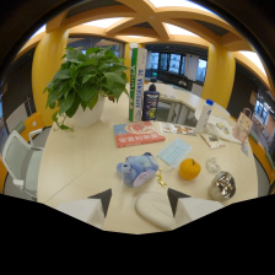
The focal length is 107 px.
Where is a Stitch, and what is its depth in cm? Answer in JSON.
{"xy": [138, 168], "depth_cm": 27.2}
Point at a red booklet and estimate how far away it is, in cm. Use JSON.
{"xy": [138, 134], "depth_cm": 46.6}
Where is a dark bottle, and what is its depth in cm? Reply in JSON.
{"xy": [150, 102], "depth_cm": 49.6}
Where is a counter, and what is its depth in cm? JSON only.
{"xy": [80, 166], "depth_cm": 32.5}
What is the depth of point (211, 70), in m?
1.78
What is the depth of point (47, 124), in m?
1.95
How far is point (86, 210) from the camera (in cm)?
7.0
